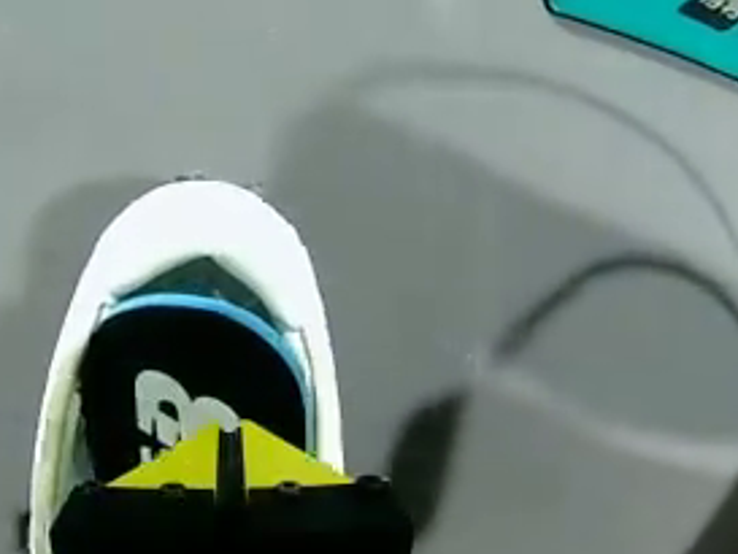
Checking: how far is the surface at <660, 347> from the surface at <479, 277>?
Answer: 5.2 inches or so.
More than 7.4 inches between the camera and the surface at <660, 347>? Reply YES or NO.
Answer: YES
depth from camera for the surface at <352, 120>
Answer: I'd estimate 10.1 inches.
Give me the range from the camera to the surface at <401, 212>.
Answer: The depth is 10.1 inches.
Estimate how far from the lens the surface at <479, 277> is.
Answer: Its depth is about 10.4 inches.
The surface at <579, 39> or the surface at <252, 9>, which one's closer?
Answer: The surface at <252, 9> sits closer.
So how far is the surface at <252, 9> from the surface at <352, 120>?
Answer: About 2.9 inches apart.
Looking at this photo, what's the depth of the surface at <25, 549>?
Answer: Depth: 7.1 inches.
